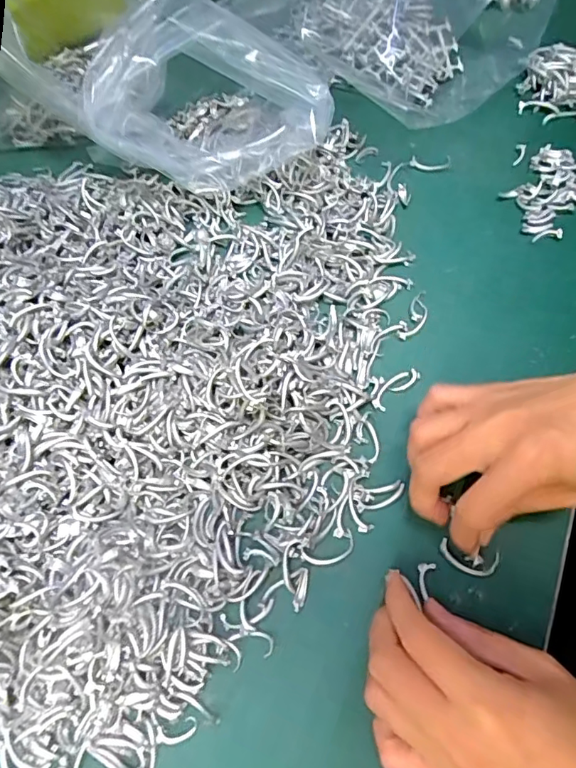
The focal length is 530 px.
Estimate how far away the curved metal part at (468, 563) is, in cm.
28.3
